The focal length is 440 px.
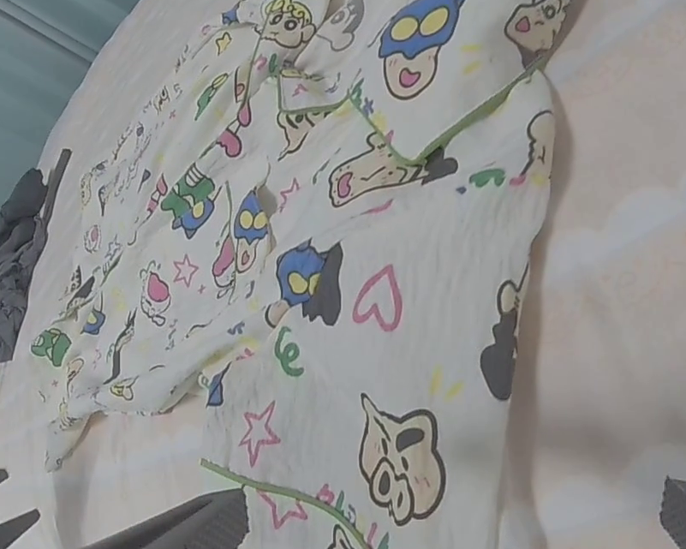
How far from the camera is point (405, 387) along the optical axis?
0.474ft

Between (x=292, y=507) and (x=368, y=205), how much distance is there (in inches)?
4.99

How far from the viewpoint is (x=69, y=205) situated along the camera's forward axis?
0.732m

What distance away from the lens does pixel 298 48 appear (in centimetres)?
27.5

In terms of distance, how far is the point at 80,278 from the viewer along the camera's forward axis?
19.33 inches

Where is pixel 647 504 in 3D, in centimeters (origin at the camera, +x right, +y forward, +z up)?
(8.2, 9.6, -6.6)

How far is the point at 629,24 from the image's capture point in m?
0.130

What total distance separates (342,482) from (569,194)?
0.130m

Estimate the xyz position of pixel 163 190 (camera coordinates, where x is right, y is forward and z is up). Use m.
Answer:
(-0.148, 0.356, 0.067)

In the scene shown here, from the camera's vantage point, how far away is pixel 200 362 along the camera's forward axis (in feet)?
0.798

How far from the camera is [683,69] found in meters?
0.112

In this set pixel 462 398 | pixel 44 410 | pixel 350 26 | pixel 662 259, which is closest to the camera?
pixel 662 259

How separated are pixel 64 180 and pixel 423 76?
0.956 meters

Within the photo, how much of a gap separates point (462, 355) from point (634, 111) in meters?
0.101

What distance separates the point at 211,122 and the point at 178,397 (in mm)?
197

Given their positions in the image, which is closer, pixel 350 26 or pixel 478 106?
pixel 478 106

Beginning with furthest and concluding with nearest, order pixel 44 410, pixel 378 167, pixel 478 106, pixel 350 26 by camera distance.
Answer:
pixel 44 410 > pixel 350 26 > pixel 378 167 > pixel 478 106

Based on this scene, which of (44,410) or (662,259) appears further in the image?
(44,410)

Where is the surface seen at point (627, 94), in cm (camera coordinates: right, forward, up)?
(9.5, 12.6, 6.3)

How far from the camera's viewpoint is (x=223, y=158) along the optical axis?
293mm

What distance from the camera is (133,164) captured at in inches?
17.93

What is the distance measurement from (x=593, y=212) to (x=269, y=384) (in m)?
0.148

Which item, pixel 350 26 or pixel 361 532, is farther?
pixel 350 26
